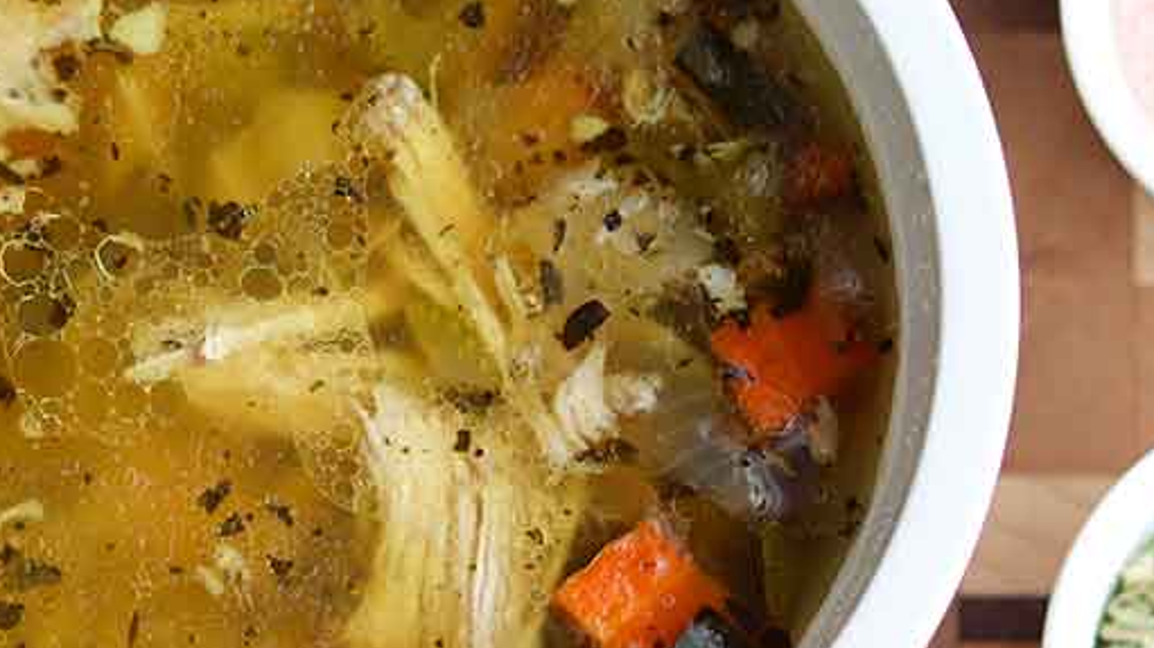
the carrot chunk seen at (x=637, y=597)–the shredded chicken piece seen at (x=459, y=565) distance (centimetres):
2.1
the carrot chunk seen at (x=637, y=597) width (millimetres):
15
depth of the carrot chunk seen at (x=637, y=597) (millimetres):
428
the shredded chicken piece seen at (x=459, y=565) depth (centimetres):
43.1
